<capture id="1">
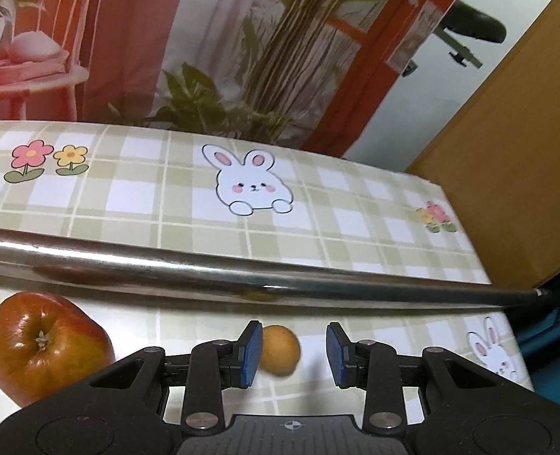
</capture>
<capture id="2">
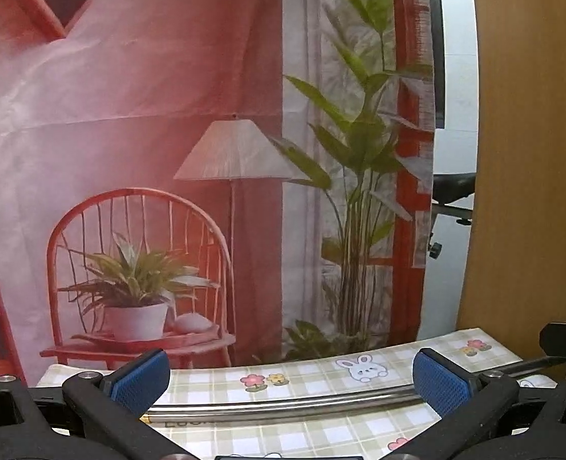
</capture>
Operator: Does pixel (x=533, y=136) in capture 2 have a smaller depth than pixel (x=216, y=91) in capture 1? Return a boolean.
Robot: false
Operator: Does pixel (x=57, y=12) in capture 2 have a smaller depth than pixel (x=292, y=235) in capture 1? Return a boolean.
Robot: false
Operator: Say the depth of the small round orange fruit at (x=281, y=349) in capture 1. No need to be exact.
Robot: 162 mm
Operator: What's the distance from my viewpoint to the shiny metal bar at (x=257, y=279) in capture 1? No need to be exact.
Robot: 180 mm
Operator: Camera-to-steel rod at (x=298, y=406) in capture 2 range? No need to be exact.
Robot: 506 mm
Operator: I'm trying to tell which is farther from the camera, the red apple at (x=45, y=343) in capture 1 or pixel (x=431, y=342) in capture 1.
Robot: pixel (x=431, y=342) in capture 1
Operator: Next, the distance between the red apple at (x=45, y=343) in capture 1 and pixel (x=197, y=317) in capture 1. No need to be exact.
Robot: 98 mm
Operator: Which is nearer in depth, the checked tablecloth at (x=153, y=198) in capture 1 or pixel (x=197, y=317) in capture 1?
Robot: pixel (x=197, y=317) in capture 1
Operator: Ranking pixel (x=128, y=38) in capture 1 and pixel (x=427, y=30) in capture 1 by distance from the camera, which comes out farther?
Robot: pixel (x=427, y=30) in capture 1
